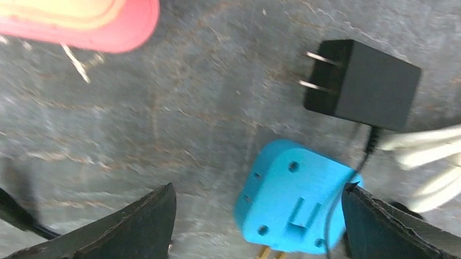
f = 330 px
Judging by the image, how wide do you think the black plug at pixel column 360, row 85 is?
Roughly 0.034 m.

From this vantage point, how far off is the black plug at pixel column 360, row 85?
Roughly 0.151 m.

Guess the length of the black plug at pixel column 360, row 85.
Roughly 0.054 m.

